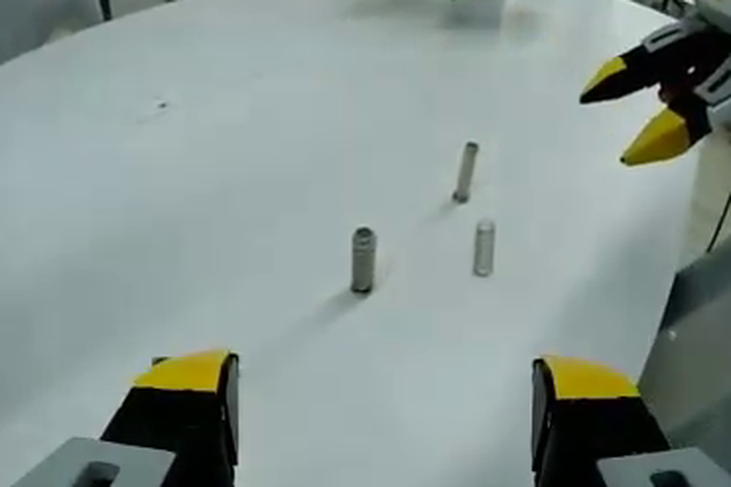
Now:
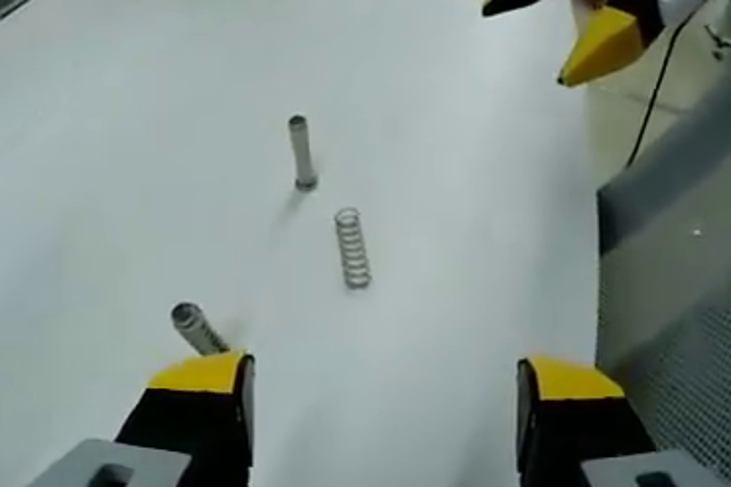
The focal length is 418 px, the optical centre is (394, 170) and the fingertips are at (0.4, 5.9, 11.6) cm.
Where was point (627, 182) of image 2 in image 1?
[701, 266]
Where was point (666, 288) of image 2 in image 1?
[715, 369]
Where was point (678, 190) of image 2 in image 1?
out of view
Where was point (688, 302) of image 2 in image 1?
out of view
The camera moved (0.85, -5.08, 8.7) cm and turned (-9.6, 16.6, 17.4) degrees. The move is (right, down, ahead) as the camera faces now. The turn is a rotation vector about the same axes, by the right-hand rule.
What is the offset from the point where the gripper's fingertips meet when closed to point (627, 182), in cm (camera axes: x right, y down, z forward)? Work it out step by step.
In image 1: (701, 266)
Lens distortion: too large to triangulate
Estimated depth ≈ 28.6 cm
Right of the camera ≈ 18.0 cm
Down from the camera ≈ 0.9 cm
From the fingertips = (right, down, depth) - fingertips = (18.0, 0.9, 28.6) - (0.4, 5.9, 11.6) = (17.6, -5.0, 17.0) cm
Is that point where the fingertips would close? no
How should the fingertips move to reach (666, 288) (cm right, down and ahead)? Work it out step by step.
In image 1: (715, 369)
Lens distortion: too large to triangulate
Estimated depth ≈ 22.7 cm
Right of the camera ≈ 18.1 cm
Down from the camera ≈ 7.9 cm
From the fingertips = (right, down, depth) - fingertips = (18.1, 7.9, 22.7) - (0.4, 5.9, 11.6) = (17.7, 2.0, 11.1) cm
Is that point where the fingertips would close? no
